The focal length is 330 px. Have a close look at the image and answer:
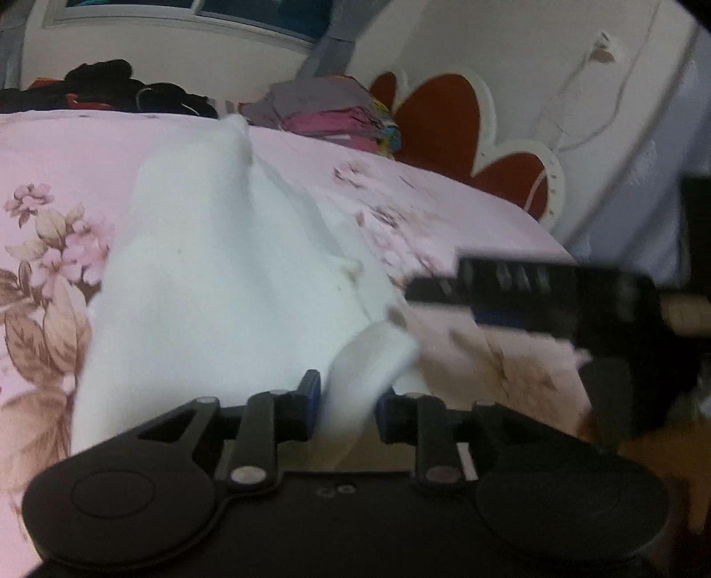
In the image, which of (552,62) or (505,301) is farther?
(552,62)

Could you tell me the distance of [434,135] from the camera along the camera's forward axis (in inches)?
52.68

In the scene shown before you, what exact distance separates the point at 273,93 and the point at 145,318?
1.676 m

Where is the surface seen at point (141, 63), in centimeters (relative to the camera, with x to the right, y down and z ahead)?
(-110.1, -127.6, 116.5)

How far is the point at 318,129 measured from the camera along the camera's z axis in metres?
1.226

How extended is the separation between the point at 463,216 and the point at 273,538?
584mm

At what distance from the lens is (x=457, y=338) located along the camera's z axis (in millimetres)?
289

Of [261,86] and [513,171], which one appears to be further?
[261,86]

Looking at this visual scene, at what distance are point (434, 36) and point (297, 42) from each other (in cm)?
79.2

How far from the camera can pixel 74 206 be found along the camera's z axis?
194 mm

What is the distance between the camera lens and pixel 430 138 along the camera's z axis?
1.361 m

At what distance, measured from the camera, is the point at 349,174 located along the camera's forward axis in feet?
1.507

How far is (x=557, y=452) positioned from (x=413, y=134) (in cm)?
165.2

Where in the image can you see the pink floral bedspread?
[49,249]

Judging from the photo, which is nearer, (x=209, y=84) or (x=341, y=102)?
(x=341, y=102)

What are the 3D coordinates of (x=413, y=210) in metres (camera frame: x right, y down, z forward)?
(0.097, -0.133, 0.464)

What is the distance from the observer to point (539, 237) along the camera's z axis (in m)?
0.732

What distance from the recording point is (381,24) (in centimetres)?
148.3

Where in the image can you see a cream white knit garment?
[213, 276]
